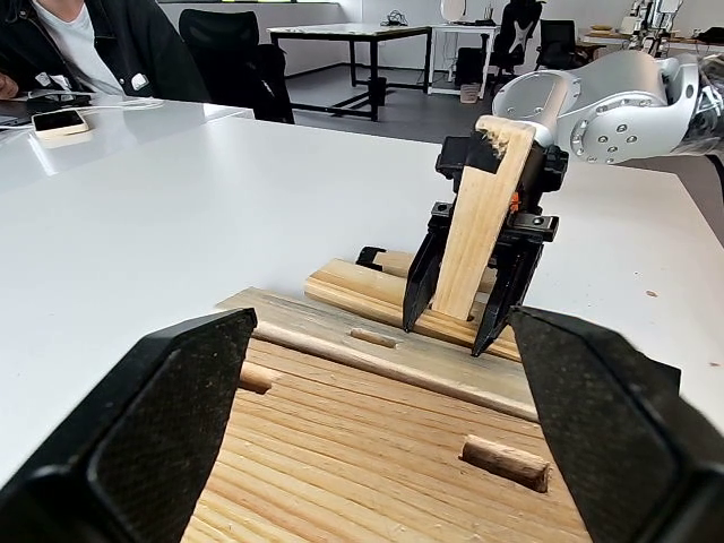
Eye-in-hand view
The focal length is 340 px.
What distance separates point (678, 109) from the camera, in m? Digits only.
0.213
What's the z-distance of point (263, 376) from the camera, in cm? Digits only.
18.8
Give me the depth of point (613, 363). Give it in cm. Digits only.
5.9
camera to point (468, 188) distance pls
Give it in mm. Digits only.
184
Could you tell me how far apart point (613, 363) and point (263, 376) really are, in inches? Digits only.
6.6
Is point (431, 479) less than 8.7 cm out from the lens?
No.
